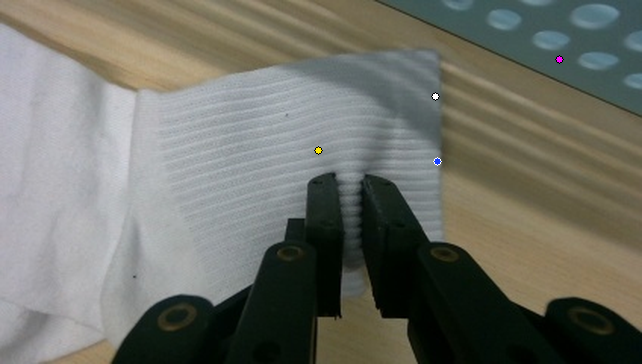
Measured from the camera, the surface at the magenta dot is 10.5 centimetres away.
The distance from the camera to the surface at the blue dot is 11.4 centimetres.
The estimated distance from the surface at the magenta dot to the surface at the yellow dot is 8.3 centimetres.
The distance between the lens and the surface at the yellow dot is 9.9 centimetres.
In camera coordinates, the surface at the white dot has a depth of 10.5 centimetres.
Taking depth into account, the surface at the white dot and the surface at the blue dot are 2.3 centimetres apart.
